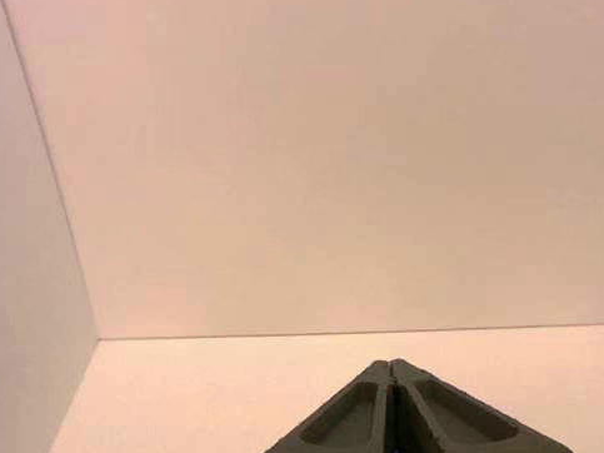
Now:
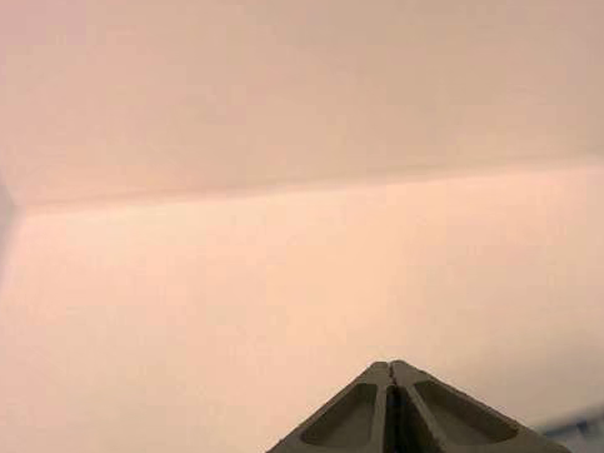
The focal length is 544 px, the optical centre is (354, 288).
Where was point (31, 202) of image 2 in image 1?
[113, 335]
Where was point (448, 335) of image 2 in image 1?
out of view
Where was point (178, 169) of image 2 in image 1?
[245, 312]
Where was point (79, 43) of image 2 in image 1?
[180, 207]
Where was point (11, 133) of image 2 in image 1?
[110, 276]
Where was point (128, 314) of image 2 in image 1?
[187, 445]
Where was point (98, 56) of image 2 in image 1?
[193, 217]
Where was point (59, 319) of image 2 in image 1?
[124, 445]
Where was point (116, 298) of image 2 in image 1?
[178, 428]
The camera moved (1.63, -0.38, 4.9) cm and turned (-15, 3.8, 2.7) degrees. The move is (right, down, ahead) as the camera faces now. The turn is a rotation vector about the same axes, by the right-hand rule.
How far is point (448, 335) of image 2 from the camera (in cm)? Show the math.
Same point in image 1: out of view, so can't triangulate
Depth ≈ 57.8 cm
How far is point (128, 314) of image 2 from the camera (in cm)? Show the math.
Same point in image 1: (187, 445)
Lens distortion: small
With the camera's turn undone = (187, 445) rotated by (15, -3.8, -2.7) degrees = (159, 308)
Shift in x = 159 - 128 = 31 px
Pixels from centre = 159 - 354 = -195 px
Depth = (focal length × move right - pixels from centre × move ahead) / shift = (544 × 1.63 - (-195) × 4.9) / 31 = (886.72 - (-955.5)) / 31 = 1842.22 / 31 = 59.4 cm
